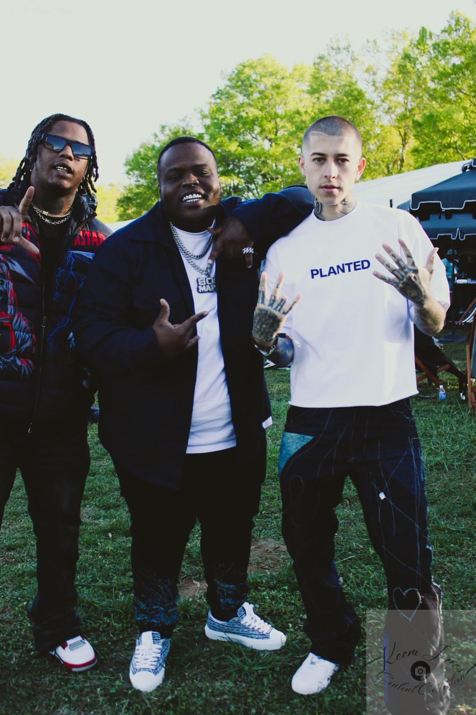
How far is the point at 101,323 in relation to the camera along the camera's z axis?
247 centimetres

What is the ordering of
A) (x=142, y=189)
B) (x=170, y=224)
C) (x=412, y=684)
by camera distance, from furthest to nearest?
(x=142, y=189) > (x=170, y=224) > (x=412, y=684)

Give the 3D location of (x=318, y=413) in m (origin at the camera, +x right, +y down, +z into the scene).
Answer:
(0.31, 0.22, 2.41)

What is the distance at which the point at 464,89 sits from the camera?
65.9 feet

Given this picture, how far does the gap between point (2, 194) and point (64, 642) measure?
2.02m

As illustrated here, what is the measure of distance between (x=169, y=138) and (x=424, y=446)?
35.2 meters

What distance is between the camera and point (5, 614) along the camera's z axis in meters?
3.28

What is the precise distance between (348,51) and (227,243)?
2834 centimetres

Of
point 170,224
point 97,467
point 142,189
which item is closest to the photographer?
point 170,224

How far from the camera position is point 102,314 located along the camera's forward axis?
8.21ft

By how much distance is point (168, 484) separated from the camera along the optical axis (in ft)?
8.32

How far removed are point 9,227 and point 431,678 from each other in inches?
90.0

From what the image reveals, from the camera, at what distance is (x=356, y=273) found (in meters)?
2.36

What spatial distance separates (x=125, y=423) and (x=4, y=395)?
1.64 ft

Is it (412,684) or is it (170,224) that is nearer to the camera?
(412,684)

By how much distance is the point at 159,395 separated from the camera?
255 centimetres

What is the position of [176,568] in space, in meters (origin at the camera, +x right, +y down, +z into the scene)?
(-0.28, 0.96, 2.83)

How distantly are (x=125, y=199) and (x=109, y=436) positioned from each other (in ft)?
135

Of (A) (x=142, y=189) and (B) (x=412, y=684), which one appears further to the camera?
(A) (x=142, y=189)

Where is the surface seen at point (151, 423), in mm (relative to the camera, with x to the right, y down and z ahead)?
(-358, 271, 2551)

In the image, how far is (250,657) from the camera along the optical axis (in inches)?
112

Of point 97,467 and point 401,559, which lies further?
point 97,467

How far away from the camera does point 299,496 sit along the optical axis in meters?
2.44
